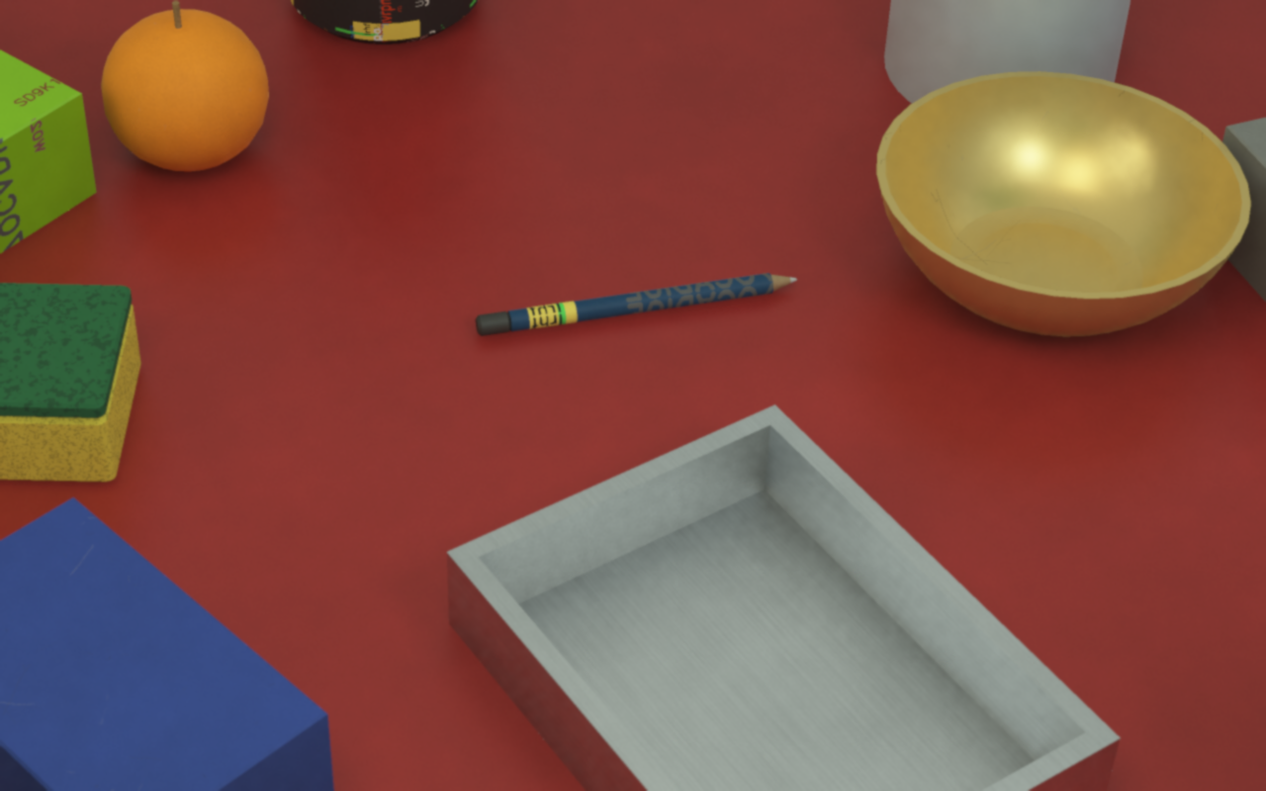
The camera depth at point column 64, row 481 is 78.5 cm.
The distance from the camera to point column 1017, row 108 is 89.7 cm.
Measured from the camera, the bowl seen at column 1060, row 200 is 89.9 cm away.
For the pen seen at column 629, row 304 versus point column 923, row 734, closer to the camera is point column 923, row 734.
A straight line from the pen seen at column 629, row 304 to the bowl seen at column 1060, row 200 would be 17.1 cm long.
Point column 501, row 671 has a depth from the camera of 72.1 cm.
Point column 0, row 608 appears at a camera distance of 67.4 cm.
The picture puts point column 772, row 621 at a depth of 74.5 cm.
